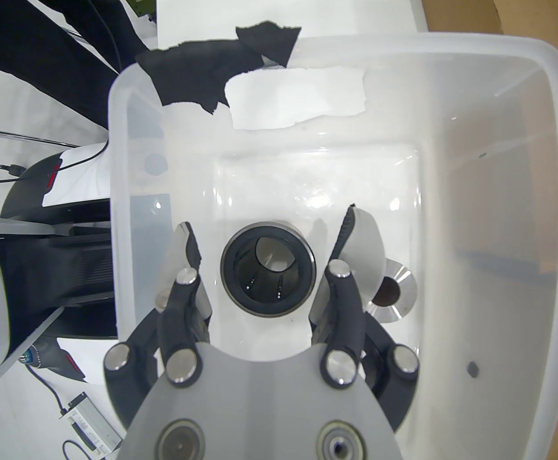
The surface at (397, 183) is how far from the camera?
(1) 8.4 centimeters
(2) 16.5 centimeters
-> (2) 16.5 centimeters
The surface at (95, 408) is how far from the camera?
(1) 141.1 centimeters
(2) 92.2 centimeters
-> (2) 92.2 centimeters
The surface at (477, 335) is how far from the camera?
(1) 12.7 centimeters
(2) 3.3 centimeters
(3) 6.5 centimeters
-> (1) 12.7 centimeters
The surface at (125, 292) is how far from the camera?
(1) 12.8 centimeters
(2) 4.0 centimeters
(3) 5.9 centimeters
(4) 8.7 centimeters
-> (4) 8.7 centimeters
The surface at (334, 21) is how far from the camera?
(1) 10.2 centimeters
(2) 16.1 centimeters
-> (2) 16.1 centimeters
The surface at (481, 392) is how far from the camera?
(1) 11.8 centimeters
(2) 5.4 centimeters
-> (1) 11.8 centimeters
